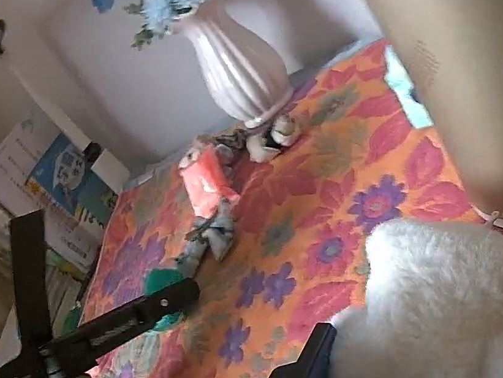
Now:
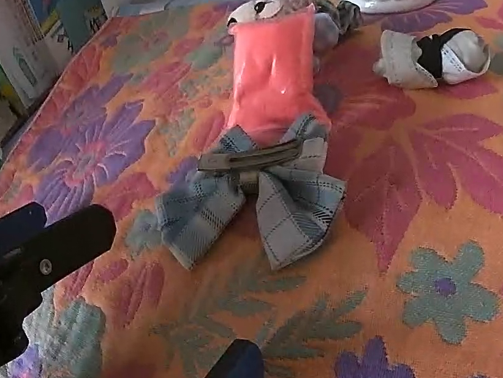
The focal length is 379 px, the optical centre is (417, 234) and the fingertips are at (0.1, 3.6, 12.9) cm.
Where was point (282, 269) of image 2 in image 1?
[222, 263]
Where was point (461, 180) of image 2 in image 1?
[287, 189]
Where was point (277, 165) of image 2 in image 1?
[212, 223]
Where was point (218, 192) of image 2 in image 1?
[196, 246]
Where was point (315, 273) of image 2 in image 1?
[234, 256]
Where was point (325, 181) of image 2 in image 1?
[232, 219]
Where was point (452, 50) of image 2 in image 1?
[276, 131]
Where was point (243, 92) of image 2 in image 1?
[196, 202]
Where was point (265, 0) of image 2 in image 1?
[191, 152]
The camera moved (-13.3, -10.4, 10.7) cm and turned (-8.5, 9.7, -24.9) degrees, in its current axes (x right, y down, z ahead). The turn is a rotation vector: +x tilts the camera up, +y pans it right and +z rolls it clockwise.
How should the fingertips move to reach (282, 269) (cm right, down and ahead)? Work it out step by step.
Match in image 1: (222, 263)
Lens distortion: too large to triangulate
Depth by eye ≈ 13.0 cm
Right of the camera ≈ -4.9 cm
Down from the camera ≈ 1.3 cm
From the fingertips = (right, down, depth) − fingertips = (-4.9, 1.3, 13.0) − (0.1, 3.6, 12.9) = (-5.0, -2.3, 0.1) cm
Between the fingers? no
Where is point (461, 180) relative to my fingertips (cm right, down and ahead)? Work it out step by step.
Match in image 1: (287, 189)
Lens distortion: small
Without the rotation = (287, 189) rotated by (8.5, -9.7, 24.9) degrees = (254, 55)
Parallax in x = 254 − 461 = -207 px
Pixels from centre = 254 − 417 = -163 px
Depth = (focal length × move right − pixels from centre × move ahead) ÷ parallax = (379 × (-13.3) − (-163) × 10.7) ÷ (-207) = (-5040.7 − (-1744.1)) ÷ (-207) = -3296.6 ÷ (-207) = 15.9 cm
Right of the camera = (x − centre x) × depth ÷ focal length = (461 − 417) × 15.9 ÷ 379 = 1.8 cm
Down from the camera = (y − centre y) × depth ÷ focal length = (180 − 234) × 15.9 ÷ 379 = -2.3 cm
From the fingertips = (right, down, depth) − fingertips = (1.8, -2.3, 15.9) − (0.1, 3.6, 12.9) = (1.7, -5.9, 3.0) cm
Between the fingers? no
